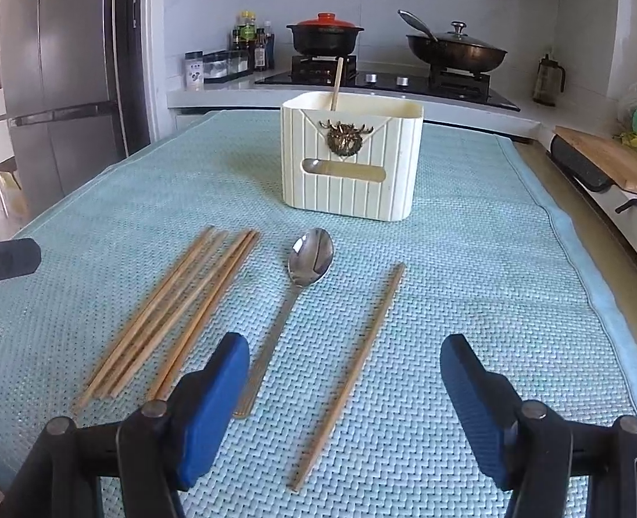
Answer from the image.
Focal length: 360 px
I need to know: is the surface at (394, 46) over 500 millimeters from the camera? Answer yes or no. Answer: yes
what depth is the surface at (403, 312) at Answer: 286 millimeters
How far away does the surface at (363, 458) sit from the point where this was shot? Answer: 185 millimeters
